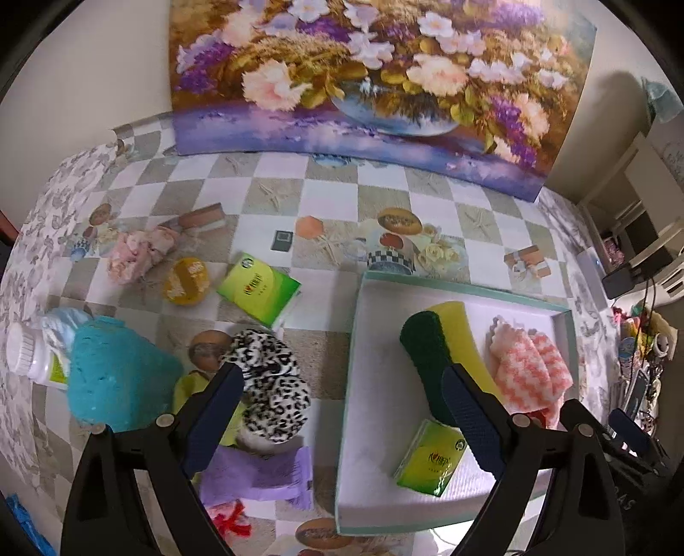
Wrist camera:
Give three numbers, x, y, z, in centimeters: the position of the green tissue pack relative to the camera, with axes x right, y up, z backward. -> [-7.1, 0.4, -22.1]
